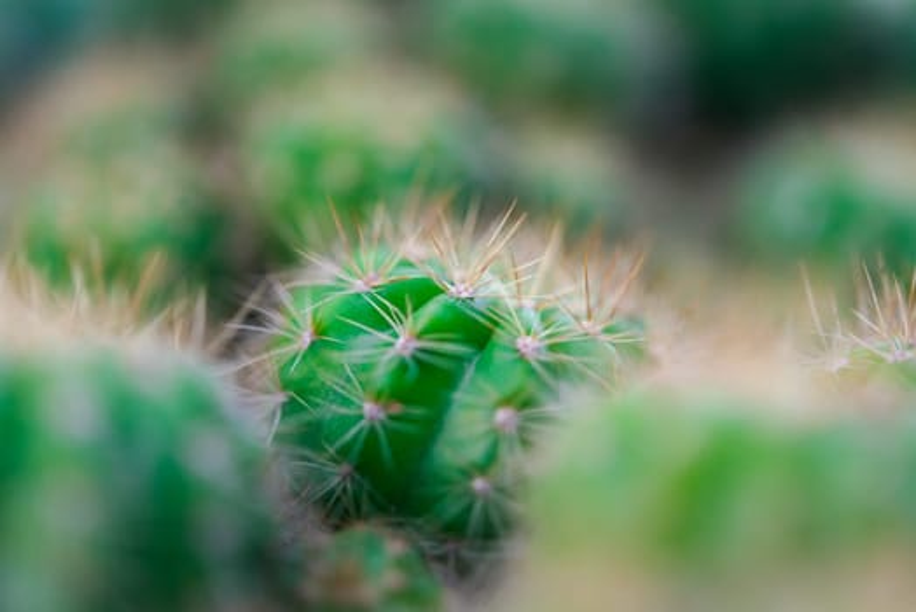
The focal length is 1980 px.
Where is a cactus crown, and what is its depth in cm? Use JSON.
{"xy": [429, 375], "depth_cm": 22.9}
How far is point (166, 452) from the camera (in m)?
0.19
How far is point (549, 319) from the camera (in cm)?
23.3
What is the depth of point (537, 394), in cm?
22.6
